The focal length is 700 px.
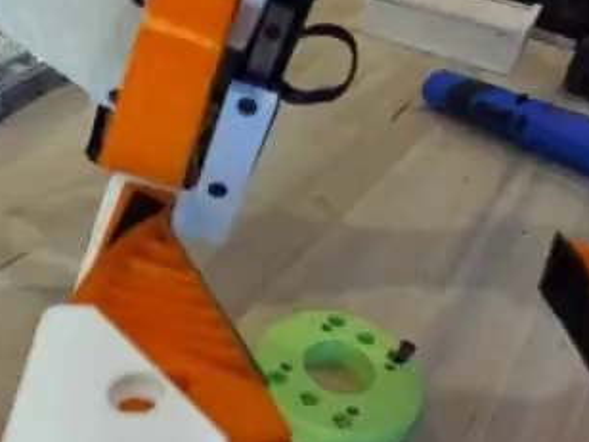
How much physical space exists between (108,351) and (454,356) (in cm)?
32.4

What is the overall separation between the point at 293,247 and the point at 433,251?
0.324ft

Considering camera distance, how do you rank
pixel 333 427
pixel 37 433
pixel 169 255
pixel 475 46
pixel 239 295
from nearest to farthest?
pixel 37 433 → pixel 169 255 → pixel 333 427 → pixel 239 295 → pixel 475 46

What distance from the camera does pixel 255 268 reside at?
43.8 cm

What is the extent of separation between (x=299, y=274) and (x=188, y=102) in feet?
0.946

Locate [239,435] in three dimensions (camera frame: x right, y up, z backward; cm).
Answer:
(-0.8, -3.1, -10.1)

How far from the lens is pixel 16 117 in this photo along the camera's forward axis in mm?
534

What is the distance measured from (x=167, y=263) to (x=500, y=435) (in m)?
0.273

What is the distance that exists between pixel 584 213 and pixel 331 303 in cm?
25.5

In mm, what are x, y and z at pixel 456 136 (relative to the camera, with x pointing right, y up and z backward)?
(144, 76, -645)

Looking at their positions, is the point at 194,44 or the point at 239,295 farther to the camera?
the point at 239,295

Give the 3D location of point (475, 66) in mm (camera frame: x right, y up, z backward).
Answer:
(201, 174, -805)

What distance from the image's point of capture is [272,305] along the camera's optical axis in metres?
0.413

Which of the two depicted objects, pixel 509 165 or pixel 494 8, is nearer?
pixel 509 165

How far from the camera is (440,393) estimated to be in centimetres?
38.2

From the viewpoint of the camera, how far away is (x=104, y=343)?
0.114 meters

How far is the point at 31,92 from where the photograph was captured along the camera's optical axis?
0.552m

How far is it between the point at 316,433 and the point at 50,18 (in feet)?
0.705

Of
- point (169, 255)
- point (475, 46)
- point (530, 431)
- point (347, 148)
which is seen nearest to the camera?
point (169, 255)

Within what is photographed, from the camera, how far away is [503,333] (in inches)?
17.04

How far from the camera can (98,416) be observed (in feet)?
0.324

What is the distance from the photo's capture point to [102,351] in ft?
0.368

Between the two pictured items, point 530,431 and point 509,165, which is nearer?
point 530,431
